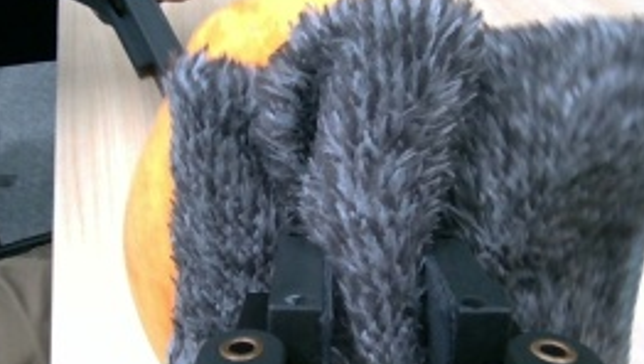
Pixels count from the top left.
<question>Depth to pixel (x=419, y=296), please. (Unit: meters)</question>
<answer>~0.084 m.</answer>
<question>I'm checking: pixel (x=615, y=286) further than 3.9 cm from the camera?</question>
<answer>Yes.</answer>
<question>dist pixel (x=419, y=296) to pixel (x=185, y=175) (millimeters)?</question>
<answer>~45 mm.</answer>
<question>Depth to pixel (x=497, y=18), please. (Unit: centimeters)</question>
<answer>~32.6 cm.</answer>
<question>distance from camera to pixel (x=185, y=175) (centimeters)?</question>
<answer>~9.4 cm.</answer>
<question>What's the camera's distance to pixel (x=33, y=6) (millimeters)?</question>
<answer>~1179 mm.</answer>
